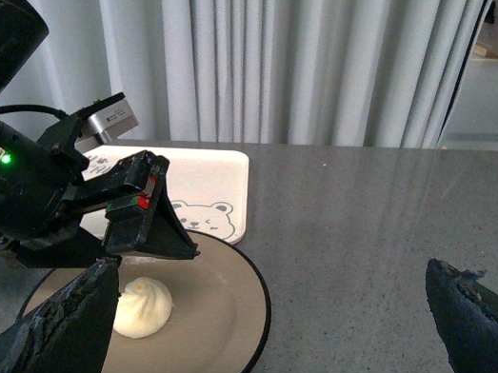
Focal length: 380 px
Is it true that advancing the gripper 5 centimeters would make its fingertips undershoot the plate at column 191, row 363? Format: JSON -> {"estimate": true}
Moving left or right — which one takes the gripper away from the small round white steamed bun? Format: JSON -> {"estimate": "right"}
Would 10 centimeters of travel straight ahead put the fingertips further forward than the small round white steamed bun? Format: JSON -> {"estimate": false}
